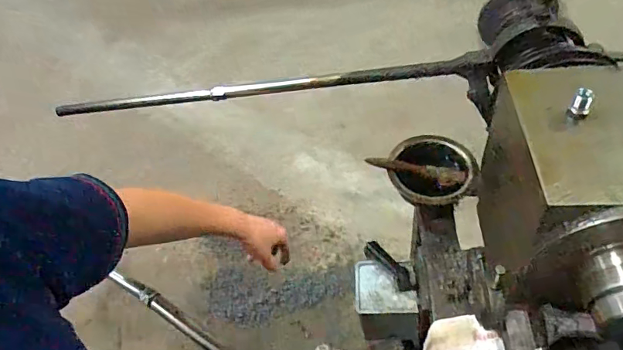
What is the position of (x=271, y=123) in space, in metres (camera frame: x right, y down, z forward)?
(-0.159, -0.207, 1.865)

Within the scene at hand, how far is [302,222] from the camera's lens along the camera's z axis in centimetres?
163.6

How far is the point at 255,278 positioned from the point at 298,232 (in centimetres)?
22.8

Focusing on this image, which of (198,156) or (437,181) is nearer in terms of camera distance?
(437,181)

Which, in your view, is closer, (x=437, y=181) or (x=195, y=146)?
(x=437, y=181)

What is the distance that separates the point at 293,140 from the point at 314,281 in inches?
24.62

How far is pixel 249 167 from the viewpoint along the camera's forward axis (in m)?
1.892

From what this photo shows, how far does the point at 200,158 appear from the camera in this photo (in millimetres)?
1910

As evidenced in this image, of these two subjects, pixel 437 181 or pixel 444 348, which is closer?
pixel 444 348

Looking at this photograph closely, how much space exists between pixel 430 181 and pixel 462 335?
239mm

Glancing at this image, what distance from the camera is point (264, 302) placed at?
4.756ft

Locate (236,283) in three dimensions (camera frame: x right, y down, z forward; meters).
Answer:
(-0.239, 0.345, 1.484)

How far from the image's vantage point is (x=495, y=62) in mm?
612

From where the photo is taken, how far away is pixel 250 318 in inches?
56.48

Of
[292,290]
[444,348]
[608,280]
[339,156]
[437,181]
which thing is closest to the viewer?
[608,280]

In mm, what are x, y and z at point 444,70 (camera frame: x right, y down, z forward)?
(180, -142, 631)

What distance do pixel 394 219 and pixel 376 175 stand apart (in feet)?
0.754

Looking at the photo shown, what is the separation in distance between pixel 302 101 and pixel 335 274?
2.274ft

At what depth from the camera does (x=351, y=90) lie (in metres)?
1.726

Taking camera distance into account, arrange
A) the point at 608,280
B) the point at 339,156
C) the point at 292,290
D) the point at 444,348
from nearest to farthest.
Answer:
the point at 608,280 → the point at 444,348 → the point at 292,290 → the point at 339,156

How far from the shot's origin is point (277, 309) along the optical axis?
143.2 cm

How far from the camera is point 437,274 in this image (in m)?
0.683

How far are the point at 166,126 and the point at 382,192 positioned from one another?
92.1cm
